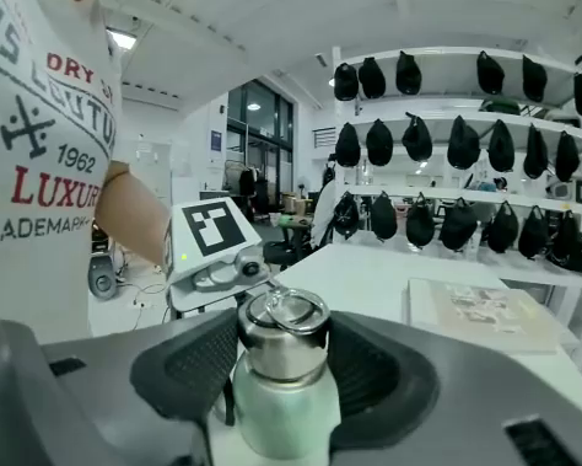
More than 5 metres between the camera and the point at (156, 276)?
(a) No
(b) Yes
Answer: (a)
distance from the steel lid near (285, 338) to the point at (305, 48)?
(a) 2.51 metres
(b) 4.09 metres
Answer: (a)
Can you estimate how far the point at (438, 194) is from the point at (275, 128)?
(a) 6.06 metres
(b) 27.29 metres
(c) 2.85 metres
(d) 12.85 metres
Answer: (a)
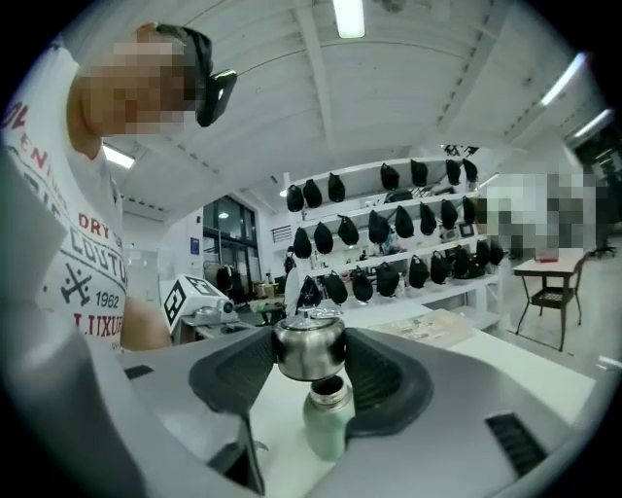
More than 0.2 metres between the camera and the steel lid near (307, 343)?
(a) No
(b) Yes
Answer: (a)
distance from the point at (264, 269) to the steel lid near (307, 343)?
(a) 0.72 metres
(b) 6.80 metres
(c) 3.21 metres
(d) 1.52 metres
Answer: (b)
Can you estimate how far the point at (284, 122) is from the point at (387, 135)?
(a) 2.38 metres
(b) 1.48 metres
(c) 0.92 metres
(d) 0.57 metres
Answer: (b)
